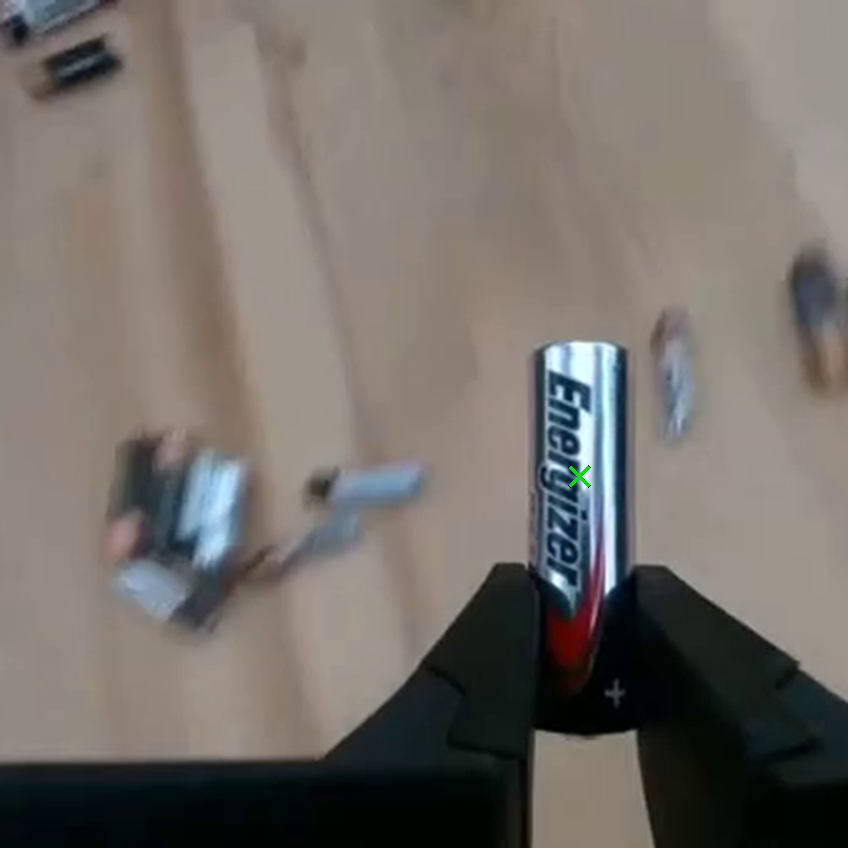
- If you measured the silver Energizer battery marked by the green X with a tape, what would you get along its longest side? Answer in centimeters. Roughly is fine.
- Maybe 5 cm.
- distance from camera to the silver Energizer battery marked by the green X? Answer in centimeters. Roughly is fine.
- It's roughly 10 cm from the lens.
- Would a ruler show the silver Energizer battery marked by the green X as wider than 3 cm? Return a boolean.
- false
